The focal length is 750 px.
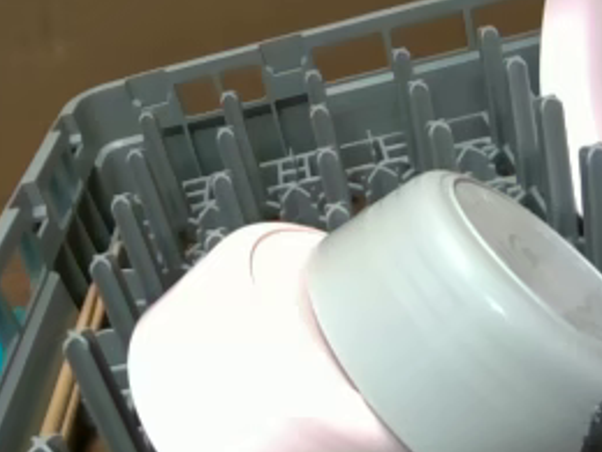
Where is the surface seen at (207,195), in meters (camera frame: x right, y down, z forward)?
(-0.065, -0.021, 0.511)

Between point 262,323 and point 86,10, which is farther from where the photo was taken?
point 86,10

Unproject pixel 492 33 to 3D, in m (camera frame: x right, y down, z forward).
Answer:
(0.111, -0.114, 0.449)

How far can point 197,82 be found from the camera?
19.50 inches

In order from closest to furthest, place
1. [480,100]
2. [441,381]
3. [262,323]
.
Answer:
[441,381] < [262,323] < [480,100]

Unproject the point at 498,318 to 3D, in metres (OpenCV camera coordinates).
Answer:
(0.050, 0.024, 0.204)

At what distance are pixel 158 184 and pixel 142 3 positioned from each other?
15.4 centimetres

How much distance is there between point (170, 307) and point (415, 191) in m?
0.087

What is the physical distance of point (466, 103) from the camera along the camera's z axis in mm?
496

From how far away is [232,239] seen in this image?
0.260 m

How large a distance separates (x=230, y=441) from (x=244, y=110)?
1.051 feet

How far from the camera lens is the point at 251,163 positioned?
0.502 meters

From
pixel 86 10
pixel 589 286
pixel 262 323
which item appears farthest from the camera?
pixel 86 10

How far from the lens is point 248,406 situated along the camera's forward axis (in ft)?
0.703

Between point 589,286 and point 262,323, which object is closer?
point 262,323

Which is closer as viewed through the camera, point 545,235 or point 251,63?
point 545,235

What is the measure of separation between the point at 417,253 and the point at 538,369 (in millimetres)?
43

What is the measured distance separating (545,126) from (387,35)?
0.520ft

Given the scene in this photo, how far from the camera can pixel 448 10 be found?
474 mm

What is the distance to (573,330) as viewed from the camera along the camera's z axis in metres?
0.208

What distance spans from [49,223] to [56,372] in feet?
0.271

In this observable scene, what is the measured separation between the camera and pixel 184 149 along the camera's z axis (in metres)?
0.514

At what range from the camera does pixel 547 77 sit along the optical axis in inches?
15.85
